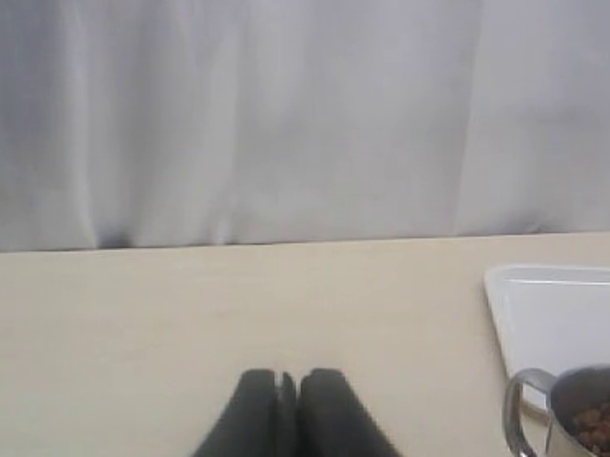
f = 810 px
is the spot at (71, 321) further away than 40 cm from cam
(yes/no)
Yes.
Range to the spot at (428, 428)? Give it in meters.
0.469 m.
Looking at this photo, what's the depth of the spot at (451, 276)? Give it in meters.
0.650 m.
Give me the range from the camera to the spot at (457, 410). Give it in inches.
19.0 in.
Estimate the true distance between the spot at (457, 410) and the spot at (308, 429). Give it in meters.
0.404 m.
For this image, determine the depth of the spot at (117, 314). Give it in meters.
0.591 m.
